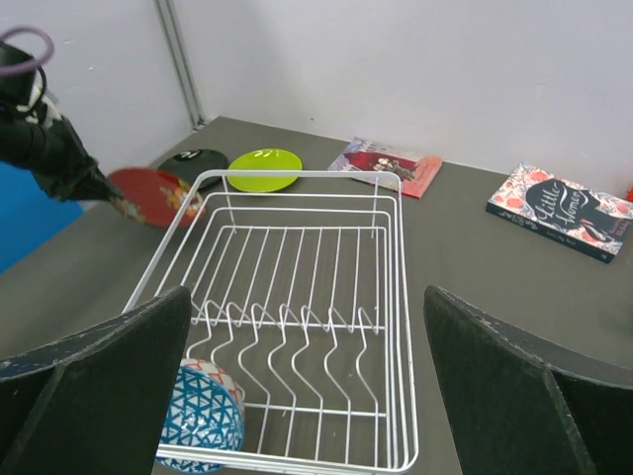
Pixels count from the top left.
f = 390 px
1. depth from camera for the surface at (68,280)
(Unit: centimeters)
About 61.1 cm from the camera.
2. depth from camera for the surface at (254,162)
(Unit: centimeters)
About 81.0 cm from the camera.
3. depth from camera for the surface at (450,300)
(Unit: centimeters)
About 12.3 cm from the camera.
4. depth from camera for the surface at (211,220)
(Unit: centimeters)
About 67.9 cm from the camera.
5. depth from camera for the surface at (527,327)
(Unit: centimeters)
About 50.4 cm from the camera.
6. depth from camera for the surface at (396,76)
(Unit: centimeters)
About 73.1 cm from the camera.
